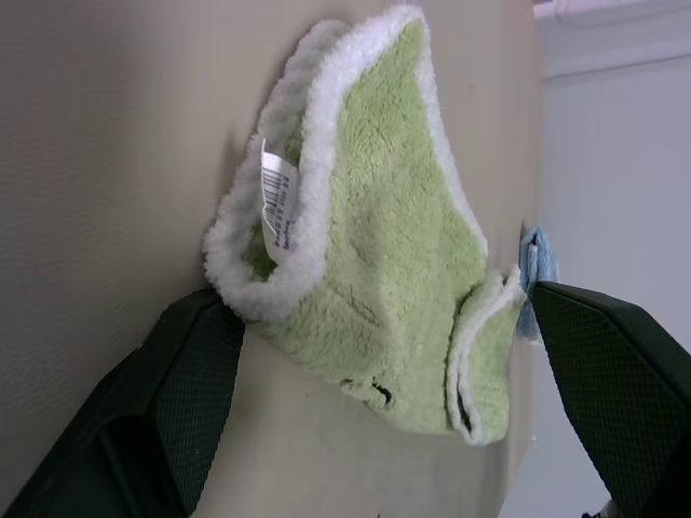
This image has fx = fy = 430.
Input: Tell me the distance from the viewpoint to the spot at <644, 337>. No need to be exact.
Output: 3 inches
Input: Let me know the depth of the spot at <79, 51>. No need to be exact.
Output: 3 inches
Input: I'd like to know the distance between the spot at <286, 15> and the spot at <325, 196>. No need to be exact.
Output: 2 inches
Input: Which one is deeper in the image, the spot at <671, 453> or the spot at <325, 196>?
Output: the spot at <325, 196>
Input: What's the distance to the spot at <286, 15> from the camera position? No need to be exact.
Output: 5 inches
